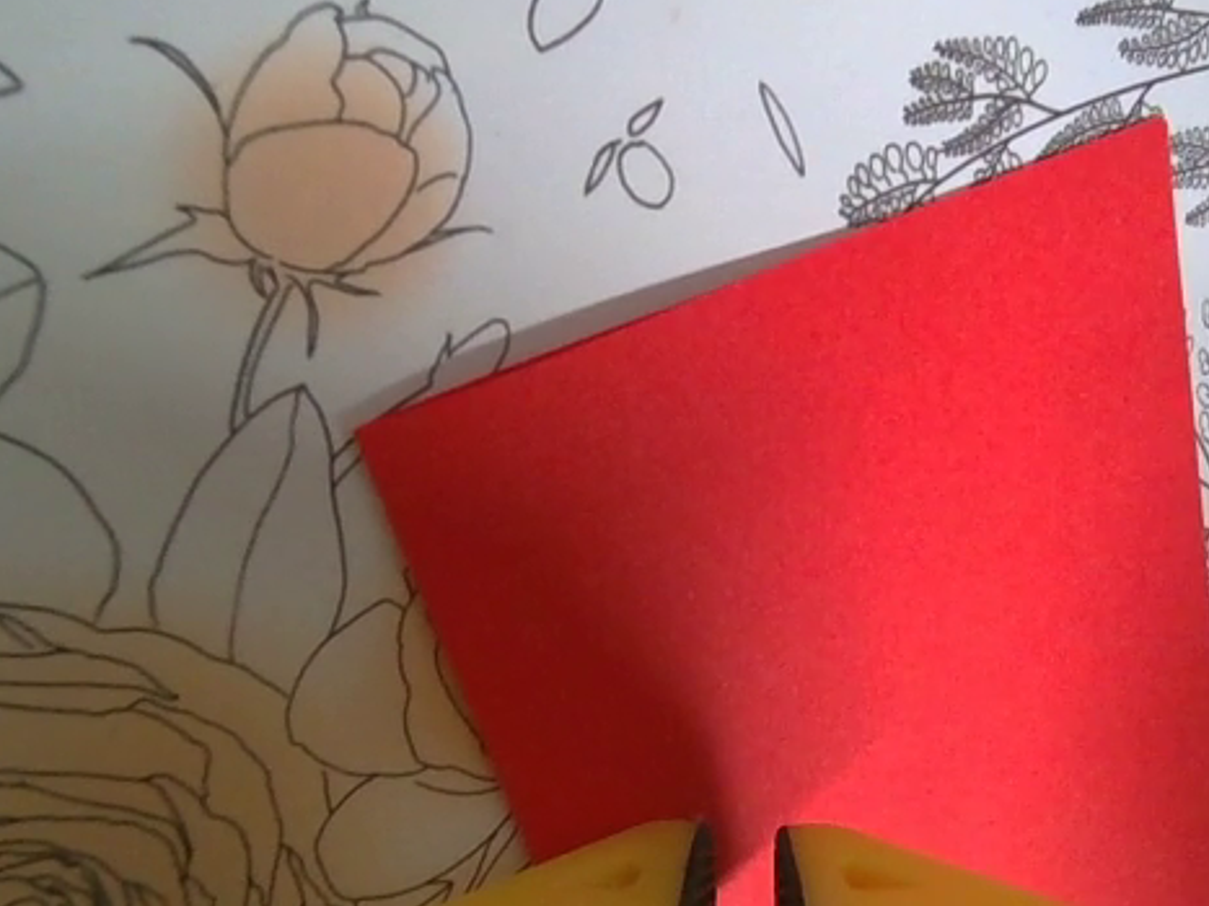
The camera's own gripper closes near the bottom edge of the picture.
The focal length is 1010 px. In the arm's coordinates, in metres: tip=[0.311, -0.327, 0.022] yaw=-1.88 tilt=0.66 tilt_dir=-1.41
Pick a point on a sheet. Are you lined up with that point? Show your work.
Sheet: at (847, 550)
Spot straight below the gripper: (718, 847)
Offset right in the image ≈ 0.015 m
Offset up in the image ≈ 0.028 m
Image right, in the arm's axes = (cos(yaw), sin(yaw)) = (cos(-1.88), sin(-1.88)) = (-0.304, -0.953)
Image up, in the arm's axes = (-sin(yaw), cos(yaw)) = (0.953, -0.304)
Move = offset right × image right + offset up × image up = 0.015 × (-0.304, -0.953) + 0.028 × (0.953, -0.304) = (0.022, -0.023) m
New position = tip + move = (0.311, -0.327) + (0.022, -0.023) = (0.333, -0.350) m
Length of the move = √(0.022² + (-0.023)²) = 0.032 m
Lined up (within 0.02 m)? 0.032 ≥ 0.02, so no
